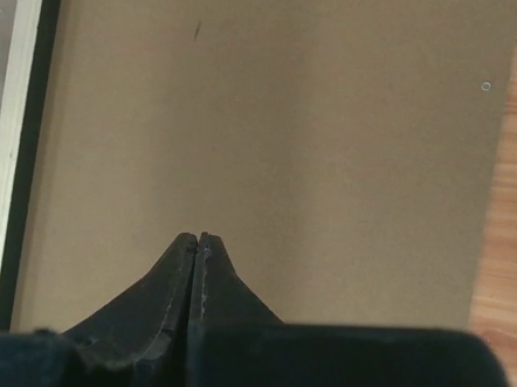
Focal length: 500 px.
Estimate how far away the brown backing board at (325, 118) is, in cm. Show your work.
Actual span ~ 25.8 cm
Edges: (43, 118), (500, 118)
Span in the image = 500 - 43 = 457 px
Depth = focal length * actual span / span in the image = 500 * 25.8 / 457 = 28.2 cm
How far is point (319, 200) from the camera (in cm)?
28.2
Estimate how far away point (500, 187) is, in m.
0.268
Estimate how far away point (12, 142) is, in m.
0.288
